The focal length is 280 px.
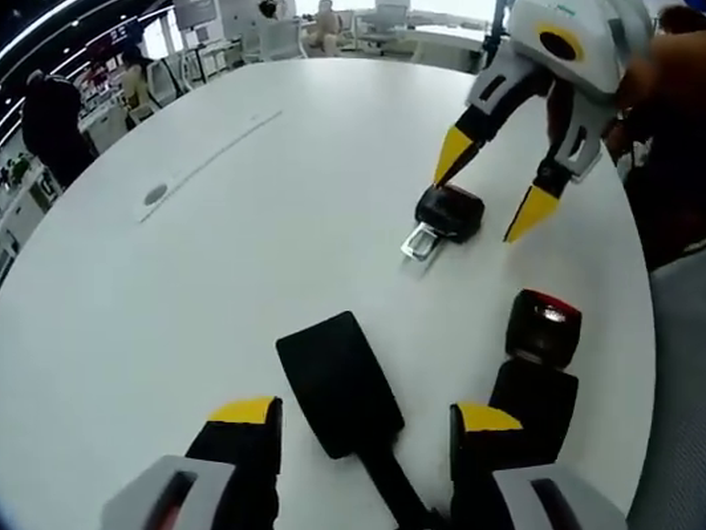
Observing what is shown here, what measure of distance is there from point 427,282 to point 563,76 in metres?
0.19

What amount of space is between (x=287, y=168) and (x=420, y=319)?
0.23m

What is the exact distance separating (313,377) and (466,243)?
169mm

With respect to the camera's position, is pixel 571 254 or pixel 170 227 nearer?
pixel 571 254

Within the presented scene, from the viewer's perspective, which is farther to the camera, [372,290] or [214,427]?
[372,290]

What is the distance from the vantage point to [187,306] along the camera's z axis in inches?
8.19

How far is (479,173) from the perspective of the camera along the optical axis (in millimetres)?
291

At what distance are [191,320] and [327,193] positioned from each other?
176 mm

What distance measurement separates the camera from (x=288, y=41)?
2.32 m

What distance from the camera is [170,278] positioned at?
0.23 m

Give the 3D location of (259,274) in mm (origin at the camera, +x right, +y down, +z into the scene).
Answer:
(-77, 8, 224)

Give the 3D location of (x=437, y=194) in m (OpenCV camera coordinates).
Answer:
(0.072, -0.060, 0.227)

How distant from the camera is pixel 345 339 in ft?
0.53

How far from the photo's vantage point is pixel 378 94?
1.453ft

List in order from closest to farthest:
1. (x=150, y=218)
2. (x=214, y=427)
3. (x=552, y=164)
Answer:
(x=214, y=427)
(x=552, y=164)
(x=150, y=218)

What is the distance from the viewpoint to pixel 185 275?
227 millimetres

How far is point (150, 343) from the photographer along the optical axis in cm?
18.8

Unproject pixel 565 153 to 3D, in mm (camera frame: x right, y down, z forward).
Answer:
(143, -76, 139)

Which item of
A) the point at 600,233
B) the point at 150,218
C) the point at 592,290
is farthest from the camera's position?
the point at 150,218

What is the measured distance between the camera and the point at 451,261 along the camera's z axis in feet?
0.73

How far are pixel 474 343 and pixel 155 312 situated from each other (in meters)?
0.26

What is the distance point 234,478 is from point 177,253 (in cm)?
24.9

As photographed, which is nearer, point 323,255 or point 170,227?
point 323,255
